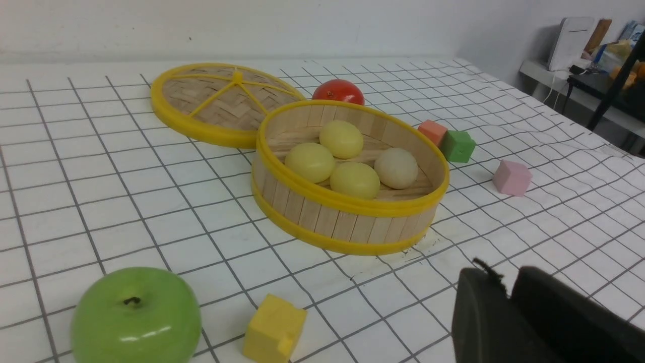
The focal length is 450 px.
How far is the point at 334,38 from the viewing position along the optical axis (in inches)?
35.57

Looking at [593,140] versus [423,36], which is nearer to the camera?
[593,140]

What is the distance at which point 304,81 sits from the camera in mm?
805

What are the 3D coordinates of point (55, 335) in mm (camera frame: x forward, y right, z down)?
(325, -191, 105)

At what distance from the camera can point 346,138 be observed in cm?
53.0

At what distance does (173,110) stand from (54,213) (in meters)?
0.20

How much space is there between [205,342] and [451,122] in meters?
0.60

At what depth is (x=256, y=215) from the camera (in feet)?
1.57

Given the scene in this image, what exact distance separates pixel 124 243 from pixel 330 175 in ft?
0.68

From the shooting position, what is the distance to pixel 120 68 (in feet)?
2.23

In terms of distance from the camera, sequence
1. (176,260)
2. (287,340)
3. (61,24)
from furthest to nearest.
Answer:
(61,24) > (176,260) > (287,340)

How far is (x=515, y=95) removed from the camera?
1016 millimetres

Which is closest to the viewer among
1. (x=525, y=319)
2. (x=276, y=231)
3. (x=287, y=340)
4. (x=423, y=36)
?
(x=525, y=319)

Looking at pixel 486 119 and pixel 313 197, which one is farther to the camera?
pixel 486 119

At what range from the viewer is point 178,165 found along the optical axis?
0.52 meters

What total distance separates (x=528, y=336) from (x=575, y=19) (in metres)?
1.49

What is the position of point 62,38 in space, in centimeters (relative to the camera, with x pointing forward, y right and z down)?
(64.3, -37.0, -20.9)

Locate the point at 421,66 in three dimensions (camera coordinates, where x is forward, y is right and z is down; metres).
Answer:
(1.040, 0.220, -0.276)

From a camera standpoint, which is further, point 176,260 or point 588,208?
point 588,208

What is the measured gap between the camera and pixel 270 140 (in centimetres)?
53.5

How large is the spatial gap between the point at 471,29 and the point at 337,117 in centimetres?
70.7

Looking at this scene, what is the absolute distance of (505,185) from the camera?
0.62 meters

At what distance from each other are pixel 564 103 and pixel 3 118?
1.36 m
